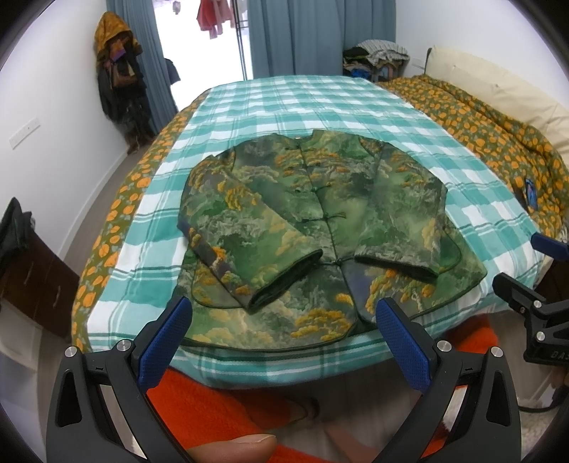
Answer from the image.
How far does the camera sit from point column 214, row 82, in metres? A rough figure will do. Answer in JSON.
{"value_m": 2.3}
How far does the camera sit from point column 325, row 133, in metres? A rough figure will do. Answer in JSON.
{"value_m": 0.6}
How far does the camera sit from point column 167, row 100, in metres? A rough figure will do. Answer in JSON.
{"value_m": 2.0}
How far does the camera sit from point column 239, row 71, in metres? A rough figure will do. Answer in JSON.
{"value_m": 2.2}
